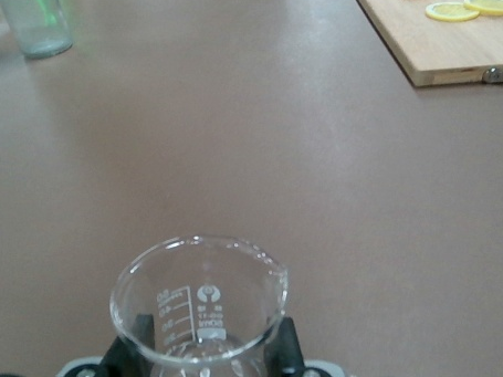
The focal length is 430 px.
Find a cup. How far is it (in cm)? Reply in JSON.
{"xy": [212, 292], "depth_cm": 16.7}
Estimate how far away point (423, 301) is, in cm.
21.5
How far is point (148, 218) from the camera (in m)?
0.289
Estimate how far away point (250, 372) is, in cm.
13.7
